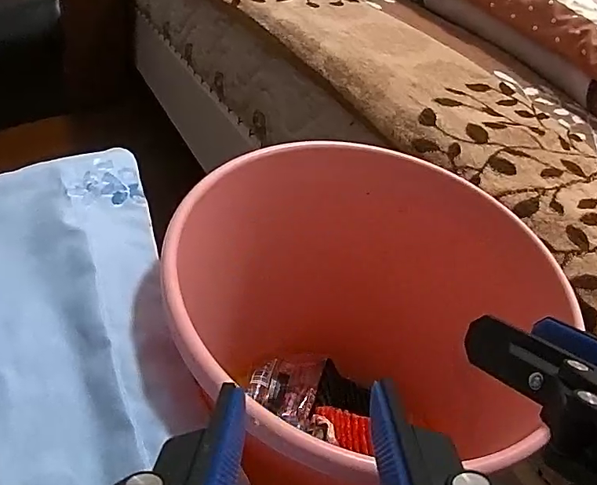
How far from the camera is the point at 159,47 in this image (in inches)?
40.70

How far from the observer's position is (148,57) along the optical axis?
1132 mm

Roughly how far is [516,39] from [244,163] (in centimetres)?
47.1

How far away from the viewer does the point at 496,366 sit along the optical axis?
0.15 m

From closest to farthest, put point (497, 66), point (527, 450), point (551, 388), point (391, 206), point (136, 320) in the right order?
point (551, 388) → point (527, 450) → point (136, 320) → point (391, 206) → point (497, 66)

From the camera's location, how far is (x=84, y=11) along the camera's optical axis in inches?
41.29

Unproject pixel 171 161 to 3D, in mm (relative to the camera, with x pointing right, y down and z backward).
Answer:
(-304, -196, -1122)

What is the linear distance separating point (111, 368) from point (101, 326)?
0.077 ft

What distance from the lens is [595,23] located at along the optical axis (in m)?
0.44

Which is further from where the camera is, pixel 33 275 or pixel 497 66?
pixel 497 66

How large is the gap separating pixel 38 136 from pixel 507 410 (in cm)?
125.8

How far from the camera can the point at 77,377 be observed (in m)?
0.20

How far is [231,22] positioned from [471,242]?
1.871 ft

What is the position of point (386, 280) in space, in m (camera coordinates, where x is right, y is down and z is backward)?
(0.066, 0.028, -0.359)

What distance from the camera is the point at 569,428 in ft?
0.32

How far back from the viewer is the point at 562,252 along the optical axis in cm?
32.8

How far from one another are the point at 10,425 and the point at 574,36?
61.3cm

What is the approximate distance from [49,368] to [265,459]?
0.11 meters

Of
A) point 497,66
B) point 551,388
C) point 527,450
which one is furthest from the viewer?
point 497,66

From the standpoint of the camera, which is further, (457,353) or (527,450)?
(457,353)

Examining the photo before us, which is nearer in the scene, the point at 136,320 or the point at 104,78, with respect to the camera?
the point at 136,320

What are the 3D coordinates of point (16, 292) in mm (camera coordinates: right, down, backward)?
(-151, 25, -227)

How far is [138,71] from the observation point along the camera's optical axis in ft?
4.09
